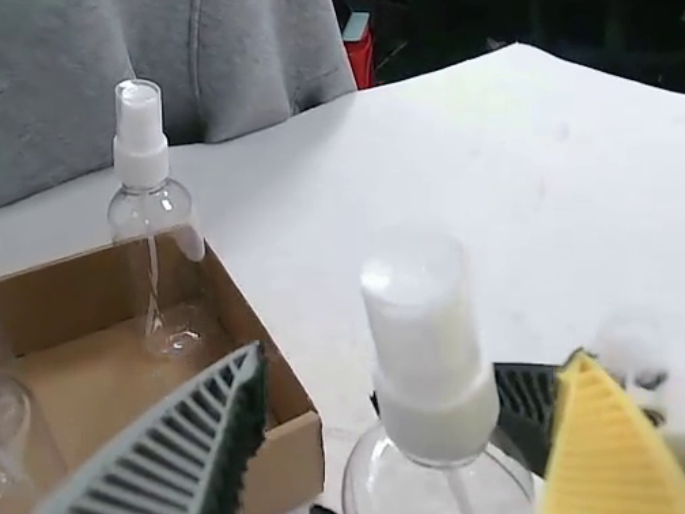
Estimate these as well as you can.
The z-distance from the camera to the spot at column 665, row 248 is 367mm.
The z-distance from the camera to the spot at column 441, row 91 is 535mm.
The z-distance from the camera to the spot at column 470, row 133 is 475mm.
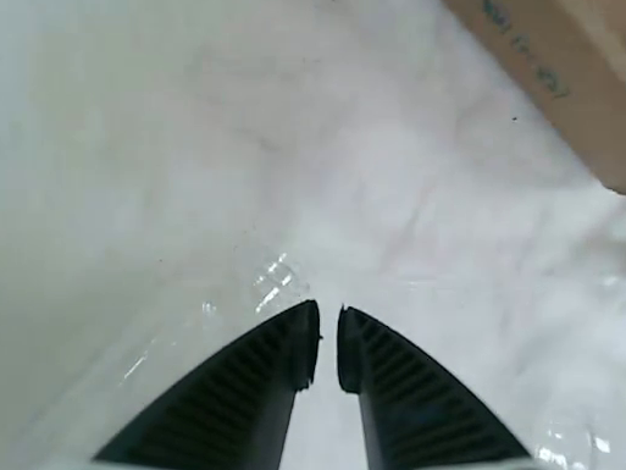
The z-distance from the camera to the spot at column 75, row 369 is 184mm.
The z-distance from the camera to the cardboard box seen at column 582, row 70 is 125mm.
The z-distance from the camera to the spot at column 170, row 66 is 171mm.
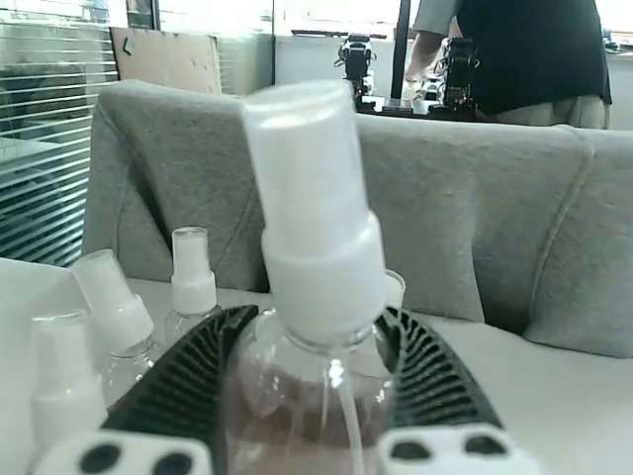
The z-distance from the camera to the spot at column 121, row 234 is 426mm.
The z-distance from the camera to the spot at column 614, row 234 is 322mm.
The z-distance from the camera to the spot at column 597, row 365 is 380mm.
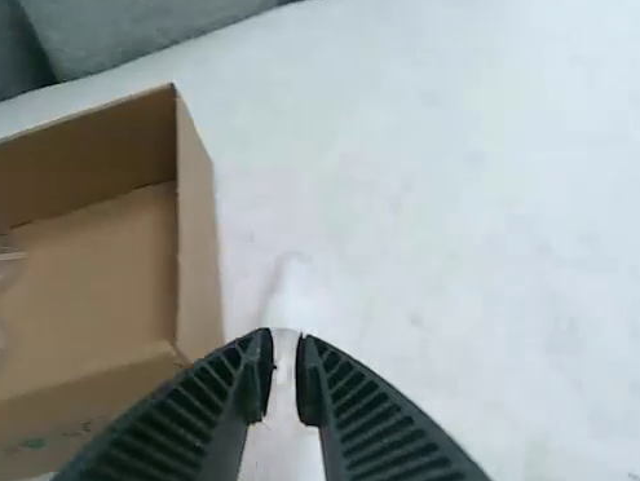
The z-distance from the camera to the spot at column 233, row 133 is 329mm.
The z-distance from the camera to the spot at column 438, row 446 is 91mm.
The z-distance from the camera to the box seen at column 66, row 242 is 302mm.
